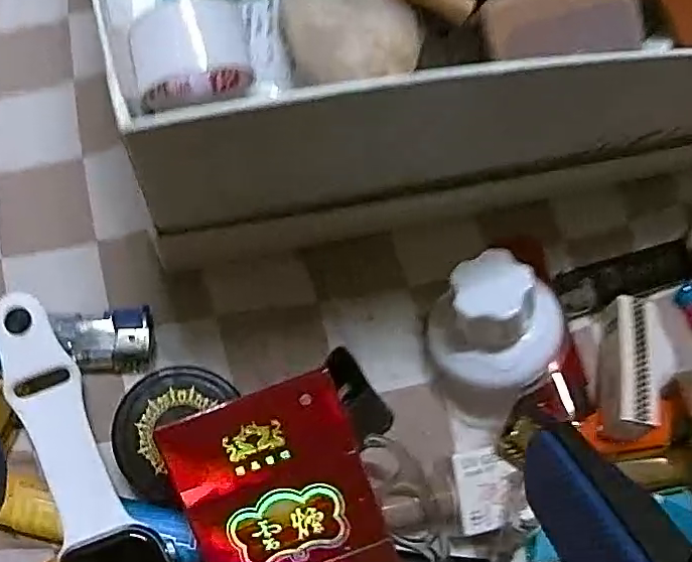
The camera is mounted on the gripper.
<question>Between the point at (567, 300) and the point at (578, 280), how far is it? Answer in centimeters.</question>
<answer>1.0 centimeters</answer>
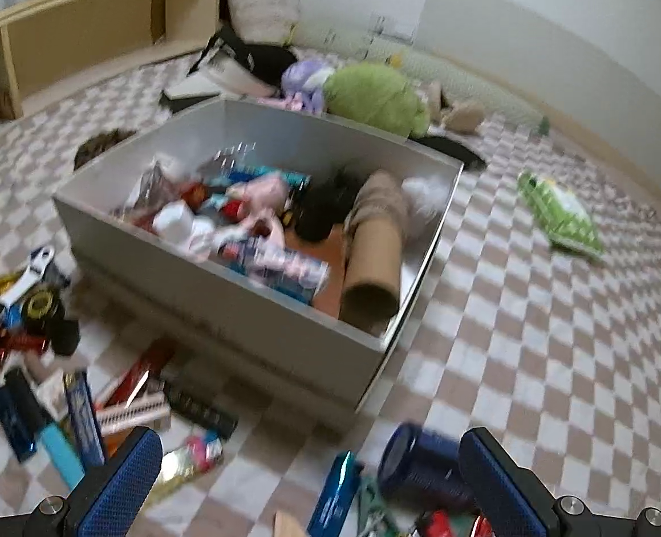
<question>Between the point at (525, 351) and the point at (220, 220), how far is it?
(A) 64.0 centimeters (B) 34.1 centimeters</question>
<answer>B</answer>
